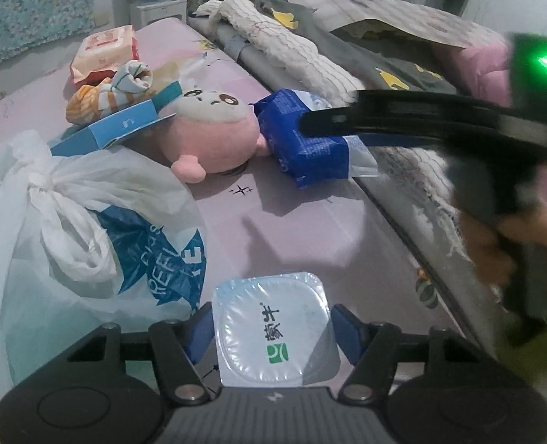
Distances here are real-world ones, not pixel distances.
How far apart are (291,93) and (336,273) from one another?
0.583ft

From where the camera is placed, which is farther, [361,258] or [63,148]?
[361,258]

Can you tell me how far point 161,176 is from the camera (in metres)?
0.178

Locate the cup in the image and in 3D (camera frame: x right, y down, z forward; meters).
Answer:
[273,332], at (0.000, 0.049, 0.120)

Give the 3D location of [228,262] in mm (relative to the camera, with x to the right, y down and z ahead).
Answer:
(-35, 31, 217)

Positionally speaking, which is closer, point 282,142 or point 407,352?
point 407,352

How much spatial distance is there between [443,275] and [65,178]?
0.307 m

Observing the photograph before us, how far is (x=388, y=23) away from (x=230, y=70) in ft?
1.039

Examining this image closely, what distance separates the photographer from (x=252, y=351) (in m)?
0.115

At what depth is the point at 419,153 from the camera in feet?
0.856

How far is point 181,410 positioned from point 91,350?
43 millimetres

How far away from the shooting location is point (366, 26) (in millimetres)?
414

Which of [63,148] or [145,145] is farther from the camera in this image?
[145,145]

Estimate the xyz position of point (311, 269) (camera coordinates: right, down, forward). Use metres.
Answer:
(0.031, 0.038, 0.223)

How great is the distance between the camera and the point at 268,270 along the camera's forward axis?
0.218 meters

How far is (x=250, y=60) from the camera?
381 mm

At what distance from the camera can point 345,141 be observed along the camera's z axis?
23.2cm

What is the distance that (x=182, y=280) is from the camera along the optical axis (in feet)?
0.483
